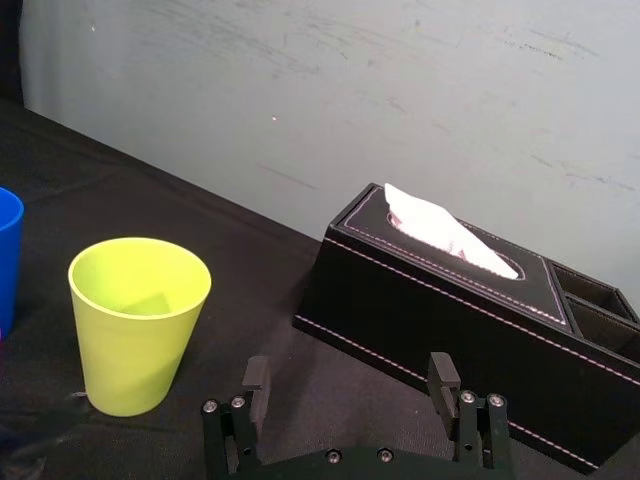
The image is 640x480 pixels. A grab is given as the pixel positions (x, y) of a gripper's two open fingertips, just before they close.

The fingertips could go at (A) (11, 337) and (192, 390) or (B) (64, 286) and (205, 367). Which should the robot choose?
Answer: B

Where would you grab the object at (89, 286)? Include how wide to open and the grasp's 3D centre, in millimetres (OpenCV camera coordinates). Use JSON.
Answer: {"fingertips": [[42, 315], [222, 319]], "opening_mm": 85, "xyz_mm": [-96, 37, 204]}

